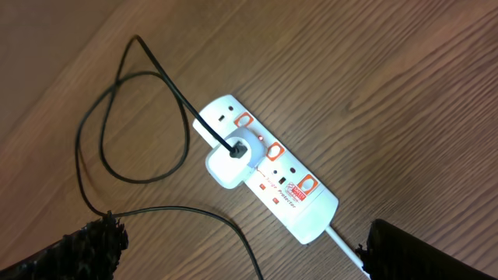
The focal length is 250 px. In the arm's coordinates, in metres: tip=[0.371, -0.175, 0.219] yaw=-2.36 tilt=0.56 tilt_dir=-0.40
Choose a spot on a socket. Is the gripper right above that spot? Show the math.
Socket: pixel (307, 204)
Where the gripper would land: (287, 183)
Gap right in the image: about 0.023 m
Gap up in the image: about -0.023 m
Image right, in the arm's axes = (cos(yaw), sin(yaw)) = (cos(-2.36), sin(-2.36)) = (-0.710, -0.704)
Image up, in the arm's axes = (-sin(yaw), cos(yaw)) = (0.704, -0.710)
Move = gap right * image right + gap up * image up = 0.023 * (-0.710, -0.704) + (-0.023) * (0.704, -0.710) = (-0.033, 0.000) m
Goal = tip + move = (0.371, -0.175) + (-0.033, 0.000) = (0.338, -0.175) m
Distance to move = sqrt((-0.033)^2 + 0.000^2) = 0.033 m
Lined up (within 0.02 m)? 0.033 >= 0.02, so no
